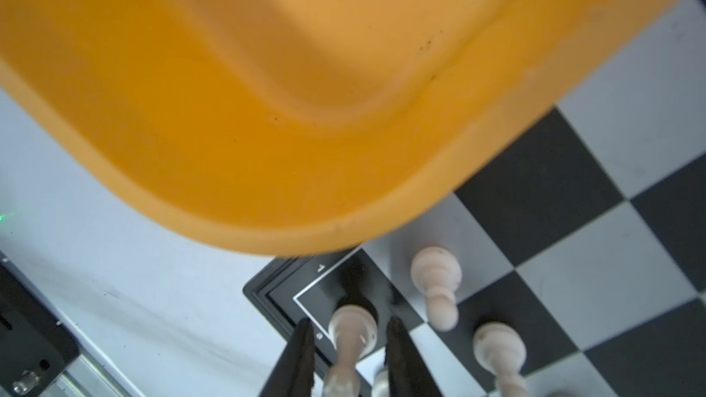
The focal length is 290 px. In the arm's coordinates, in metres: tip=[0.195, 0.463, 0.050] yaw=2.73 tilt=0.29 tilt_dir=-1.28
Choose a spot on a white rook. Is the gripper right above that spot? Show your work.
White rook: at (346, 350)
Going straight down, the gripper lands at: (344, 334)
Gap right in the image: about 0.001 m
Gap up in the image: about -0.004 m
Image right, in the arm's axes = (cos(yaw), sin(yaw)) = (cos(2.73), sin(2.73)) = (-0.916, 0.400)
Image up, in the arm's axes = (-sin(yaw), cos(yaw)) = (-0.400, -0.916)
Move = gap right * image right + gap up * image up = 0.001 * (-0.916, 0.400) + (-0.004) * (-0.400, -0.916) = (0.001, 0.004) m
New position = tip + move = (0.195, 0.463) + (0.001, 0.004) = (0.196, 0.467) m
Distance to move = sqrt(0.001^2 + 0.004^2) = 0.004 m
Lined up (within 0.02 m)? 0.004 < 0.02, so yes
